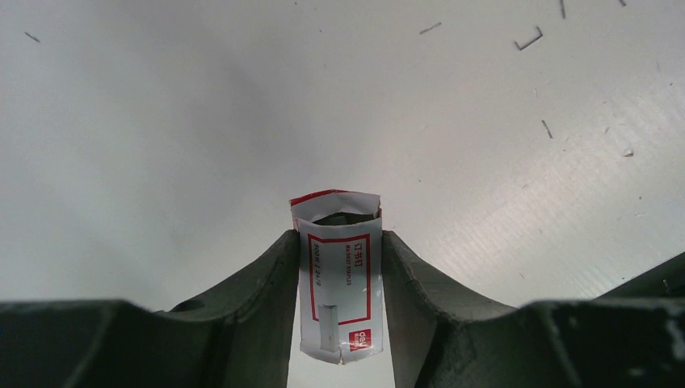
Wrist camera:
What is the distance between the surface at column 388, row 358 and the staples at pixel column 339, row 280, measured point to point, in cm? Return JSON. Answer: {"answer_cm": 17.5}
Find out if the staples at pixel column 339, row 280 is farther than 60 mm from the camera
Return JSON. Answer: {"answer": true}
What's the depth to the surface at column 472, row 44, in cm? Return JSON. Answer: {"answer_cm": 19.7}
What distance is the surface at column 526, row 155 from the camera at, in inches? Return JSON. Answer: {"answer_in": 8.2}
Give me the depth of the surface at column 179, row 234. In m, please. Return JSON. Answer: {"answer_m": 0.289}
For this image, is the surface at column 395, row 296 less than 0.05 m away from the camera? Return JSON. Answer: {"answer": false}
